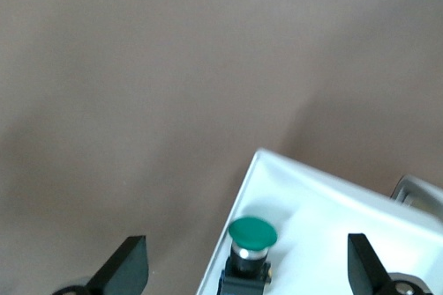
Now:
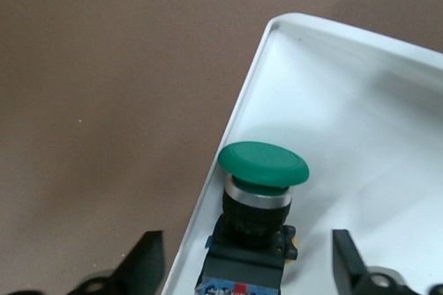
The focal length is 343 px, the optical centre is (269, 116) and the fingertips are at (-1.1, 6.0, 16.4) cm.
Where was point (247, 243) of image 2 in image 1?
[244, 275]
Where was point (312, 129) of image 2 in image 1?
[280, 208]
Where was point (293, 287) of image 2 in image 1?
out of view
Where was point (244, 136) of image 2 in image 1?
[241, 214]
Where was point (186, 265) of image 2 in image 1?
[208, 287]
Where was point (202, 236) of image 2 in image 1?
[217, 271]
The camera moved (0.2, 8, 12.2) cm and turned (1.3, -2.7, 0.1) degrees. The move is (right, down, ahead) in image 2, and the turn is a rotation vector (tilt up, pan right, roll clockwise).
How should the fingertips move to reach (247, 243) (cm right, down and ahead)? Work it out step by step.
Same point in image 1: (244, 275)
Lens distortion: too large to triangulate
Depth by eye ≈ 13.7 cm
Right of the camera = (x - centre x) · depth / focal length = (247 - 269) · 13.7 / 343 = -0.9 cm
Down from the camera = (y - centre y) · depth / focal length = (243 - 116) · 13.7 / 343 = 5.1 cm
From the fingertips = (right, down, depth) - fingertips = (-0.9, 5.1, 13.7) - (-1.1, 6.0, 16.4) = (0.2, -0.9, -2.7) cm
Between the fingers? maybe
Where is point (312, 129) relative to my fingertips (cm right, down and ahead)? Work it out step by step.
Same point in image 1: (280, 208)
Lens distortion: small
Without the rotation = (280, 208) rotated by (-1.3, 2.7, -0.1) degrees = (297, 217)
Shift in y = 217 - 129 = 88 px
Pixels from centre = 217 - 116 = 101 px
Depth = (focal length · move down - pixels from centre · move ahead) / shift = (343 · 8 - 101 · 12.2) / 88 = (2744 - 1232.2) / 88 = 1511.8 / 88 = 17.2 cm
Right of the camera = (x - centre x) · depth / focal length = (312 - 269) · 17.2 / 343 = 2.2 cm
Down from the camera = (y - centre y) · depth / focal length = (129 - 116) · 17.2 / 343 = 0.7 cm
From the fingertips = (right, down, depth) - fingertips = (2.2, 0.7, 17.2) - (-1.1, 6.0, 16.4) = (3.3, -5.3, 0.8) cm
Between the fingers? no
